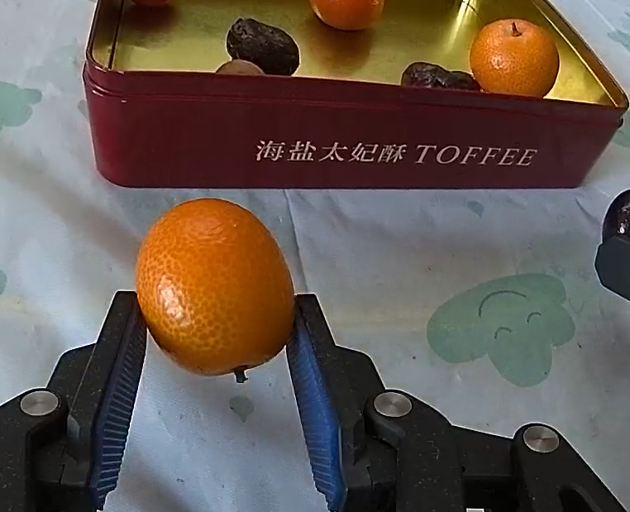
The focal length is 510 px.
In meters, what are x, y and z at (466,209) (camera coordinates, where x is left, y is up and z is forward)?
(-0.065, 0.018, 0.208)

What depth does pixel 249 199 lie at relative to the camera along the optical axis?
186mm

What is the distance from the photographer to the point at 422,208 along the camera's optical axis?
0.20 metres

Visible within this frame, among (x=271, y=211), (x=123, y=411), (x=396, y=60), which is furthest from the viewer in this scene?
(x=396, y=60)

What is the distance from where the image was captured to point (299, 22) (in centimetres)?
26.1

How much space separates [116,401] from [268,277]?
0.134 ft

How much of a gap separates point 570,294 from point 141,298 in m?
0.17

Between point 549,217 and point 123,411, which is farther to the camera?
point 549,217

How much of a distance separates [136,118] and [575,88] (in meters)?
0.22

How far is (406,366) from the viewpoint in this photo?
0.536ft

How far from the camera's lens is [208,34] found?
0.24 metres

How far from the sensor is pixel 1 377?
0.13m

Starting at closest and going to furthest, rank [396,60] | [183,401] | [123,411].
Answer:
[123,411], [183,401], [396,60]

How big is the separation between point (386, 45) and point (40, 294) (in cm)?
22.0

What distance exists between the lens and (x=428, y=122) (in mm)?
176

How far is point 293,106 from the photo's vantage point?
0.520 ft

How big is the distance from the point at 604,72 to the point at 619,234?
103mm

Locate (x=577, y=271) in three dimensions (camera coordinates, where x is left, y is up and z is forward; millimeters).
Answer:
(-116, -11, 203)

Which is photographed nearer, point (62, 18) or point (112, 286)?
point (112, 286)

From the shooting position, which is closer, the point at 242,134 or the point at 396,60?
the point at 242,134

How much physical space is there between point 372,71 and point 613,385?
0.617ft

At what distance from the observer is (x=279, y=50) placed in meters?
0.21

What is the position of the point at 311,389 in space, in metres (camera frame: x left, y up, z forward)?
(0.000, -0.026, 0.098)
